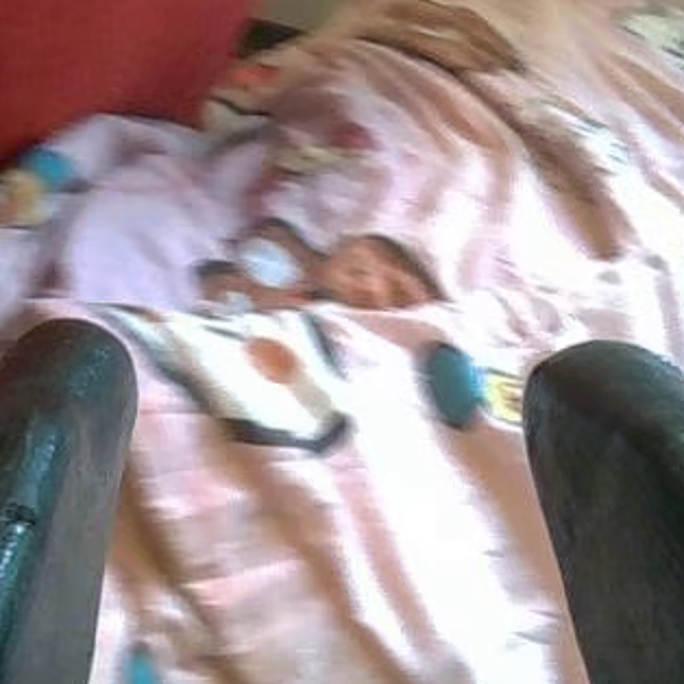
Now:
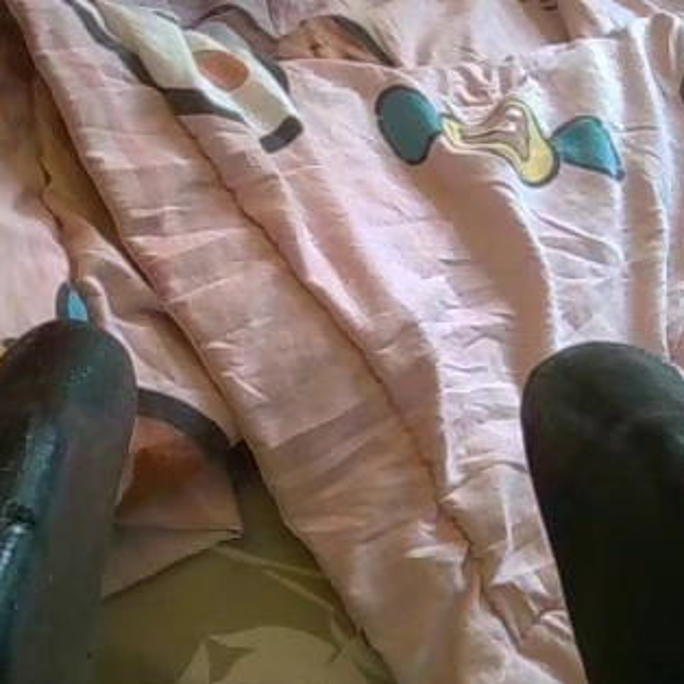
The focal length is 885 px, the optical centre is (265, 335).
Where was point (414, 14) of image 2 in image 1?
[456, 224]
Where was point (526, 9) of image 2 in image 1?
[563, 201]
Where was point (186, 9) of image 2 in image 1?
[231, 211]
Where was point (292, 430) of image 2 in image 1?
out of view
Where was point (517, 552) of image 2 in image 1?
out of view
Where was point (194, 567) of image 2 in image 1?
out of view
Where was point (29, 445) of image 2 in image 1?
on the gripper
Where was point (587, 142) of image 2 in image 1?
hidden
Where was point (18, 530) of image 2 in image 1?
on the gripper
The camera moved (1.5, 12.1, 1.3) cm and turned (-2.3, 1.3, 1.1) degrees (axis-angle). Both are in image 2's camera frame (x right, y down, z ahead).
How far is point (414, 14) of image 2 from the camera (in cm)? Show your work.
Same point in image 1: (456, 224)
Lens distortion: small
Corrected for the turn = (456, 224) rotated by (2.3, -1.3, -1.1) degrees = (434, 185)
Shift in y = 185 − 14 = 171 px
Pixels from centre = 185 − 335 = -150 px
Depth = (focal length × move down − pixels from centre × move ahead) ÷ shift = (885 × 12.1 − (-150) × 1.3) ÷ 171 = (10708.5 − (-195)) ÷ 171 = 10903.5 ÷ 171 = 63.8 cm
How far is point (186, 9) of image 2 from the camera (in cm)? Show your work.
Same point in image 1: (231, 211)
Lens distortion: small
Corrected for the turn = (231, 211) rotated by (2.3, -1.3, -1.1) degrees = (208, 175)
Shift in y = 175 − 9 = 166 px
Pixels from centre = 175 − 335 = -160 px
Depth = (focal length × move down − pixels from centre × move ahead) ÷ shift = (885 × 12.1 − (-160) × 1.3) ÷ 166 = (10708.5 − (-208)) ÷ 166 = 10916.5 ÷ 166 = 65.8 cm
